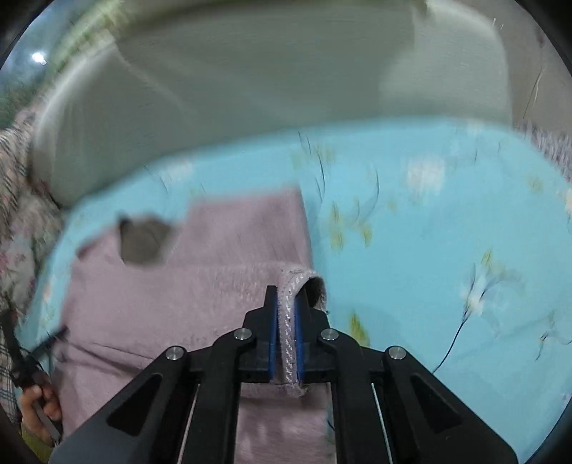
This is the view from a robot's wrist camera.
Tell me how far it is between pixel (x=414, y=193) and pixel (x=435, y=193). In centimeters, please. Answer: 2.8
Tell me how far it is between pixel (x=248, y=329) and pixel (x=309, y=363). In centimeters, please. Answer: 2.9
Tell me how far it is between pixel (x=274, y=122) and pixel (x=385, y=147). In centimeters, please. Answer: 19.3
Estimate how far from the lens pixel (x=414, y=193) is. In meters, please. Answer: 0.201
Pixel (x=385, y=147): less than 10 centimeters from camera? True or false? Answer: false
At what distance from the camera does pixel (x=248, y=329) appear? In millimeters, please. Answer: 83
